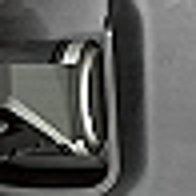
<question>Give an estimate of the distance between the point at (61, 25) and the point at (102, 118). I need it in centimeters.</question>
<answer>16.0 cm</answer>
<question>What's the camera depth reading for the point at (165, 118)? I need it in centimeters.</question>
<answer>38.3 cm</answer>
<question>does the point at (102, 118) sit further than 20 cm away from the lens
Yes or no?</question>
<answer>Yes</answer>
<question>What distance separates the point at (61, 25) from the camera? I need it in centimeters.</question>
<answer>46.5 cm</answer>
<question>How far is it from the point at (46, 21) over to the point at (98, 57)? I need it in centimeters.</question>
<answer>14.6 cm</answer>
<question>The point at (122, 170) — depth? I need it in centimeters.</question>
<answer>39.7 cm</answer>
